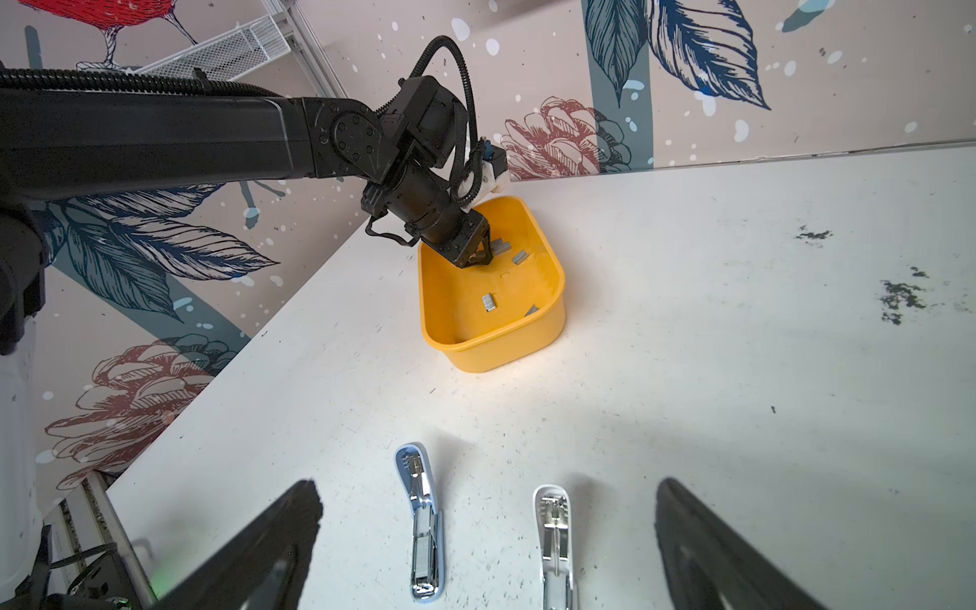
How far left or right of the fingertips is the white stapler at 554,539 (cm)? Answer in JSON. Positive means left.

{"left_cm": -5.0}

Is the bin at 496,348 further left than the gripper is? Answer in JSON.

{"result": false}

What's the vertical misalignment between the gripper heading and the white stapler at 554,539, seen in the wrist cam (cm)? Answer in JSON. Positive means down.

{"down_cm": 16.4}

